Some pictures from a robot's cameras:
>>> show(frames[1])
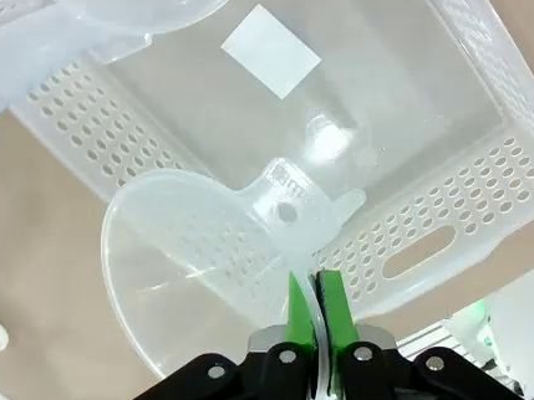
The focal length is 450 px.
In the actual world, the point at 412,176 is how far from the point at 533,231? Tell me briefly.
The distance is about 11.9 cm.
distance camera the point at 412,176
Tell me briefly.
About 30.2 cm from the camera.
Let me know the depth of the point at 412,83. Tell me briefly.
I'd say 26.6 cm.
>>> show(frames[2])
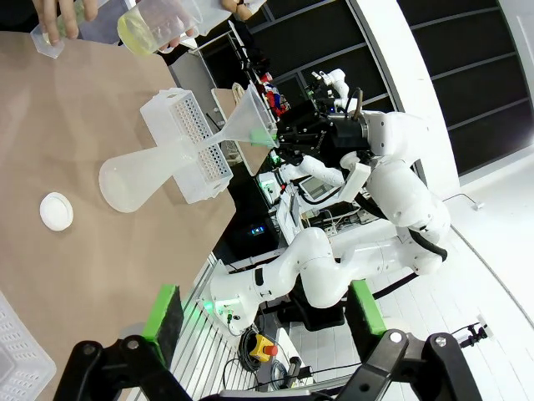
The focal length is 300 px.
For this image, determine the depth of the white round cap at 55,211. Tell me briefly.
34.8 cm or so.
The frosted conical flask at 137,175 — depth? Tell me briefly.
The depth is 48.7 cm.
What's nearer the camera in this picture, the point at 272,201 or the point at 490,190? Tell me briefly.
That would be the point at 272,201.
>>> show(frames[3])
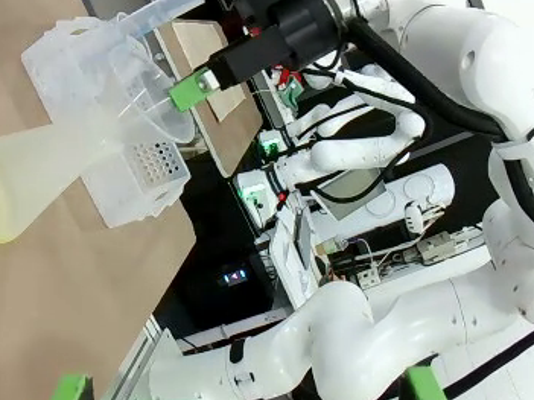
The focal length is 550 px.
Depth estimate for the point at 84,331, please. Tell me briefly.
58.2 cm, roughly.
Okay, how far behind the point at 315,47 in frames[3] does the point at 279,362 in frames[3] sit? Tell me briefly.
It's 37.0 cm farther away.
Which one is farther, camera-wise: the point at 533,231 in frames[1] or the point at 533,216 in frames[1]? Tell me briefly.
The point at 533,231 in frames[1] is more distant.
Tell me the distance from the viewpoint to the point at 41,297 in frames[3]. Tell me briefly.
Approximately 53.4 cm.
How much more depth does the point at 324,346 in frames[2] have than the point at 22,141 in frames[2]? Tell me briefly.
That's about 269.9 cm.
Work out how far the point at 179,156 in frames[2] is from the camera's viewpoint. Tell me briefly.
I'd estimate 47.1 cm.
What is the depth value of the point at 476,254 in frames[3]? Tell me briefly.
Somewhere near 474.3 cm.
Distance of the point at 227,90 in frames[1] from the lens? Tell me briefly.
About 28.3 cm.
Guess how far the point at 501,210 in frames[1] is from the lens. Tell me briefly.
That's 23.5 cm.
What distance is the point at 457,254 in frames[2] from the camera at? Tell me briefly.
Maybe 324.3 cm.
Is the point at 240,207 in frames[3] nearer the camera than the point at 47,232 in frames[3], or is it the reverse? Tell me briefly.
The point at 47,232 in frames[3], I think.
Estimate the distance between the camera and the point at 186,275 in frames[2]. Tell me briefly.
61.5 cm from the camera.
